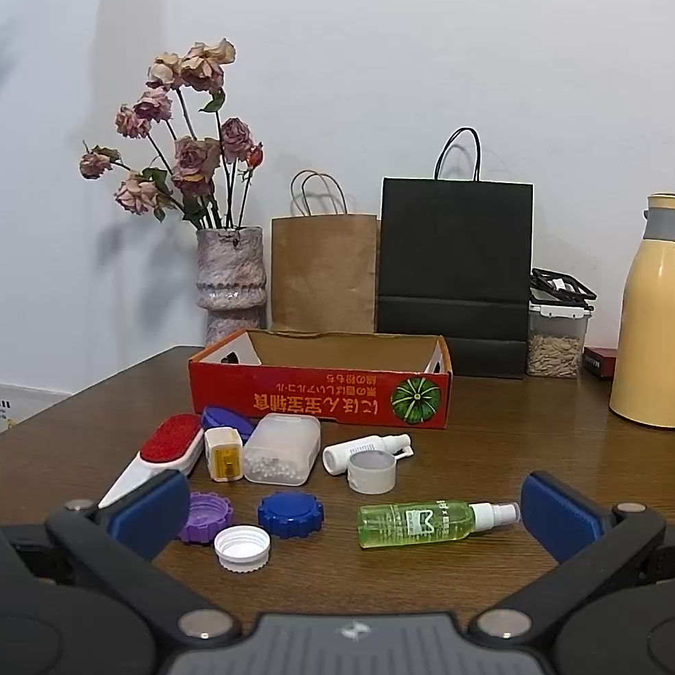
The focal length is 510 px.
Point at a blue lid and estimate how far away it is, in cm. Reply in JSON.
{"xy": [289, 513], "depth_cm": 39.3}
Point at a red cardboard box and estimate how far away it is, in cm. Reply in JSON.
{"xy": [346, 378], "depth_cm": 61.5}
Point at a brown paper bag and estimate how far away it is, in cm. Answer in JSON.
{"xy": [323, 257], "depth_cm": 91.9}
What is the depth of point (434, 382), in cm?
60.6
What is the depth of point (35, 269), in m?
1.113
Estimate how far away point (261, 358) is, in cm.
86.6
